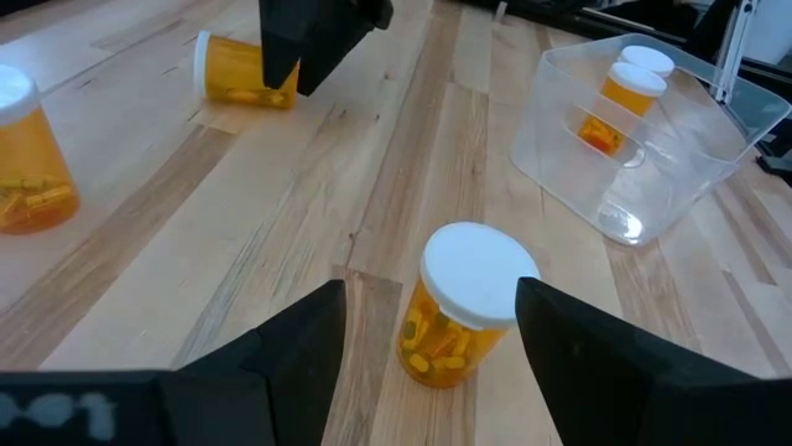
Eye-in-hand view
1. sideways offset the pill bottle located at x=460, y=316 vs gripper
1.2 cm right
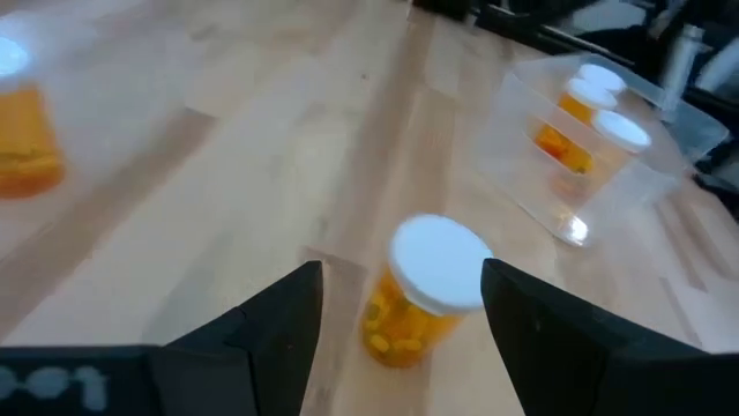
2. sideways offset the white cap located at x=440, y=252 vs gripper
1.8 cm right
